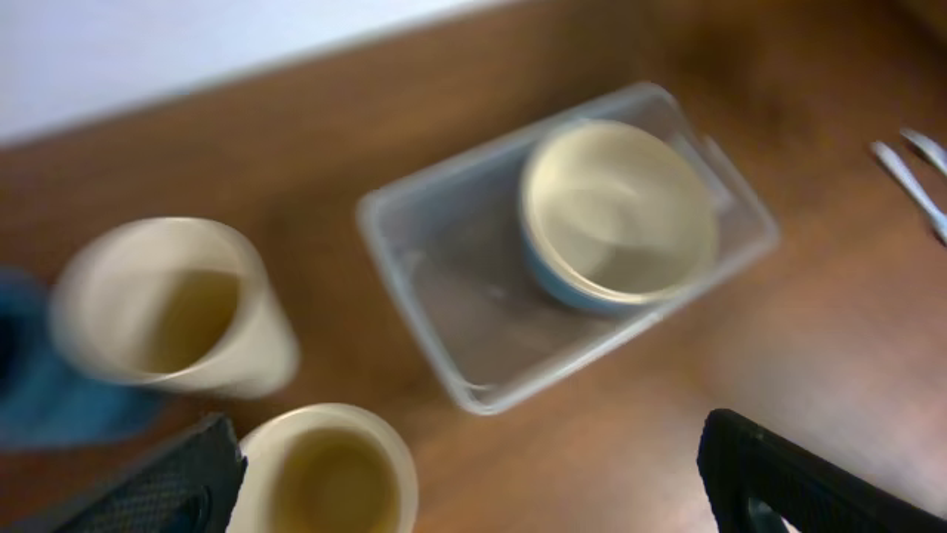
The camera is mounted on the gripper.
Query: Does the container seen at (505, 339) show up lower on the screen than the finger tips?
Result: No.
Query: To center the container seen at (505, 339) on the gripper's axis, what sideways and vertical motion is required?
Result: Right by 2.8 centimetres / down by 18.5 centimetres.
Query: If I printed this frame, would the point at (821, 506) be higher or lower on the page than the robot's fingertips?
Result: Lower.
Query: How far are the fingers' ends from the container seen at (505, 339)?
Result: 35.5 centimetres.
